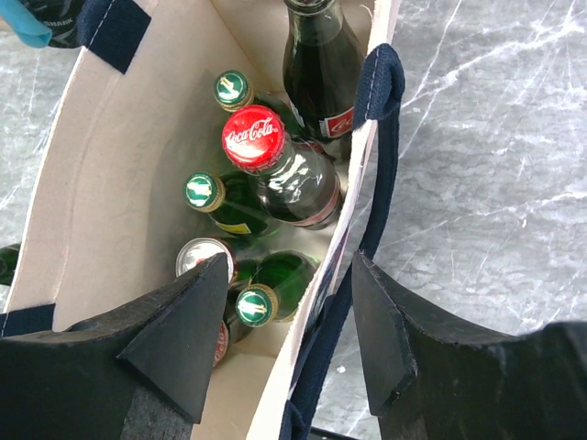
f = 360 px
the bag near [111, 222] sideways distance from gripper:
left 13cm
range to the navy handle near [382, 84] from gripper tips:
9cm
the green bottle near [270, 300] distance along gripper axis:
3cm
left or right from the gripper to the Coca-Cola bottle near [323, 60]:
right
forward gap from the jaw tips along the tool axis to the red-capped cola bottle near [296, 182]:
7cm
